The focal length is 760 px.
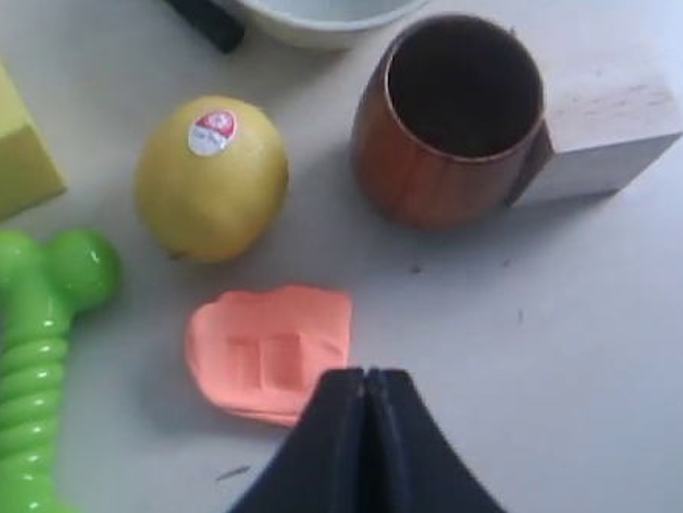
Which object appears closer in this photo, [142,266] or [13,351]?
[13,351]

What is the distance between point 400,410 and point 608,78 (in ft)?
0.883

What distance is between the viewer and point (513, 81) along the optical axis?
1.036 ft

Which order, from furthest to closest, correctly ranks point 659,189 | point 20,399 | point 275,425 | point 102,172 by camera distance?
point 659,189 → point 102,172 → point 275,425 → point 20,399

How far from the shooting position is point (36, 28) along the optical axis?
0.367m

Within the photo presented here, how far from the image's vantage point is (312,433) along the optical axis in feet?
0.311

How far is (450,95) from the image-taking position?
34.6cm

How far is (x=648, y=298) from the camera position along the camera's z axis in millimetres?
358

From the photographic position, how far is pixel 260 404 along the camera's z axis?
312 millimetres

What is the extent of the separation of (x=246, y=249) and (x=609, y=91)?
0.570ft

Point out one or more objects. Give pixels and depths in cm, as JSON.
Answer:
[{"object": "clay", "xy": [269, 353], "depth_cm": 31.9}]

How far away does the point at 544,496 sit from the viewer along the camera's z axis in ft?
1.061

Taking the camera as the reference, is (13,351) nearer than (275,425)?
Yes

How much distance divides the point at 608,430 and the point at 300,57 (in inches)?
8.96

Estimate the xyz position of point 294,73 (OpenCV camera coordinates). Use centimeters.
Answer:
(-2.3, -9.1, 37.6)

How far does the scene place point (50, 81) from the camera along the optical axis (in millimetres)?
359

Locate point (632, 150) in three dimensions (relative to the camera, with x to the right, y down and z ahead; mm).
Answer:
(128, -47, 331)

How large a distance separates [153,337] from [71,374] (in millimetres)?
35
